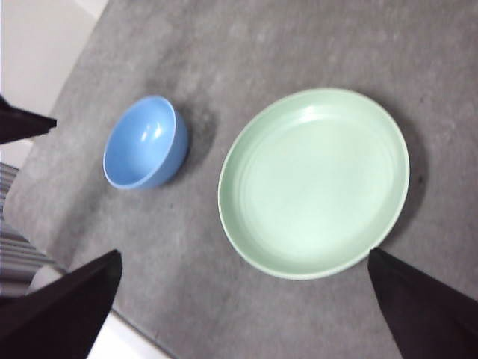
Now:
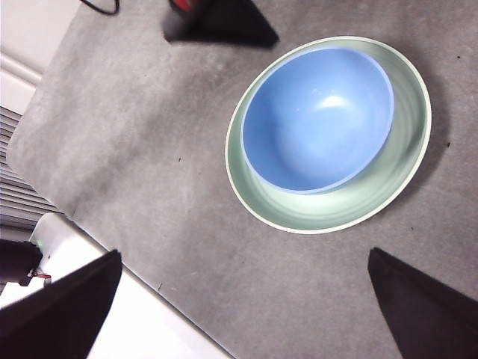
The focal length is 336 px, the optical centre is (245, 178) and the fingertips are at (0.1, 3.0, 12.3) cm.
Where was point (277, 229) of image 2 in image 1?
[269, 271]
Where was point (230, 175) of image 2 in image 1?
[220, 219]
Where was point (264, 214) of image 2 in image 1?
[255, 257]
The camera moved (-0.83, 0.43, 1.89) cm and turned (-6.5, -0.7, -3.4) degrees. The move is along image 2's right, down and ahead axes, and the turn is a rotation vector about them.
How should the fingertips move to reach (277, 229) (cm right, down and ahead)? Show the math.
In image 1: (269, 271)
Lens distortion: small
With the camera's turn undone = (269, 271) rotated by (6.5, 0.7, 3.4) degrees = (268, 232)
Parallax in x = 268 − 277 = -9 px, too small to triangulate
Estimated depth ≈ 34.1 cm
Right of the camera = (x − centre x) × depth ÷ focal length = (277 − 245) × 34.1 ÷ 336 = 3.2 cm
Down from the camera = (y − centre y) × depth ÷ focal length = (229 − 178) × 34.1 ÷ 336 = 5.2 cm
From the fingertips = (right, down, depth) − fingertips = (3.2, 5.2, 34.1) − (0.1, 3.0, 12.3) = (3.1, 2.2, 21.8) cm
Between the fingers? no
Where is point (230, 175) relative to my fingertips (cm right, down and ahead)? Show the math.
In image 1: (220, 219)
Lens distortion: small
With the camera's turn undone = (220, 219) rotated by (6.5, 0.7, 3.4) degrees = (223, 179)
Parallax in x = 223 − 230 = -7 px, too small to triangulate
Estimated depth ≈ 35.0 cm
Right of the camera = (x − centre x) × depth ÷ focal length = (230 − 245) × 35.0 ÷ 336 = -1.6 cm
Down from the camera = (y − centre y) × depth ÷ focal length = (175 − 178) × 35.0 ÷ 336 = -0.3 cm
From the fingertips = (right, down, depth) − fingertips = (-1.6, -0.3, 35.0) − (0.1, 3.0, 12.3) = (-1.7, -3.3, 22.7) cm
Between the fingers? no
